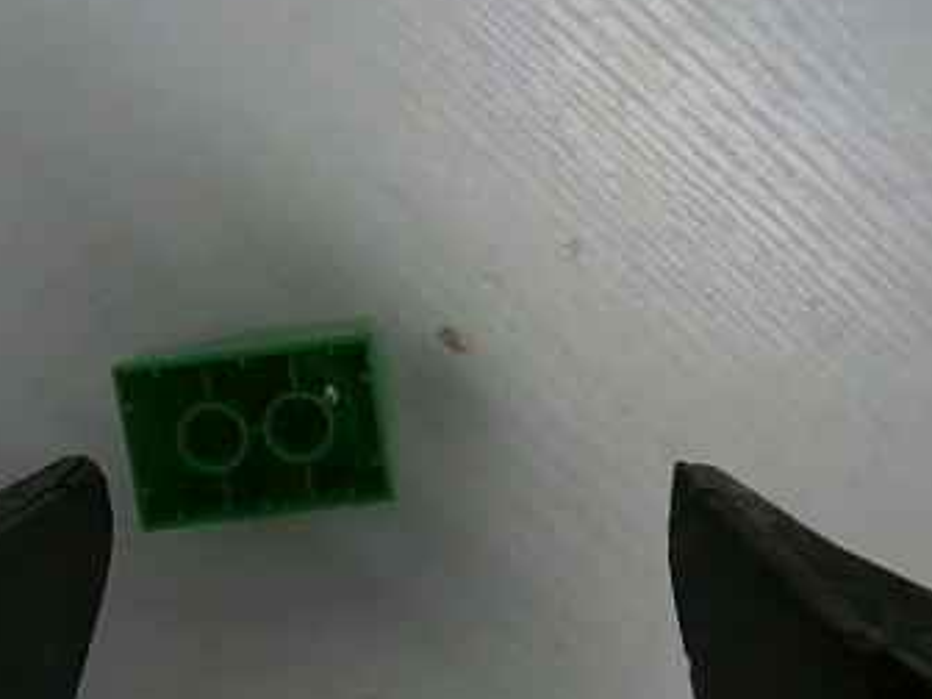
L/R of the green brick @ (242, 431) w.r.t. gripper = left
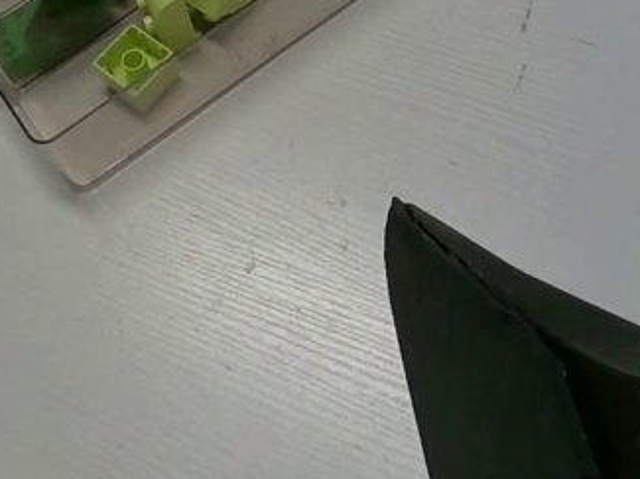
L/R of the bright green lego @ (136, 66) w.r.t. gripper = left
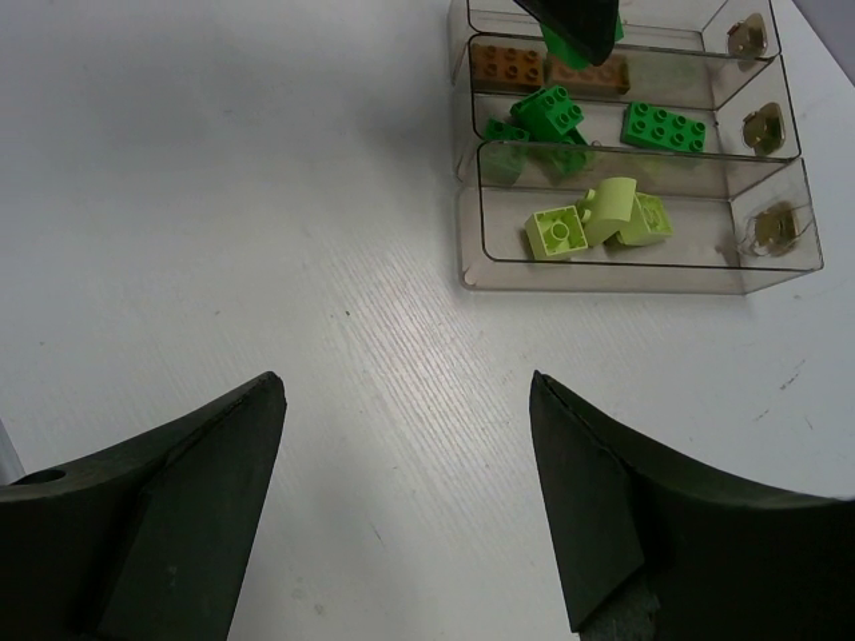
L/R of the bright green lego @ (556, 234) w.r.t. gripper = right
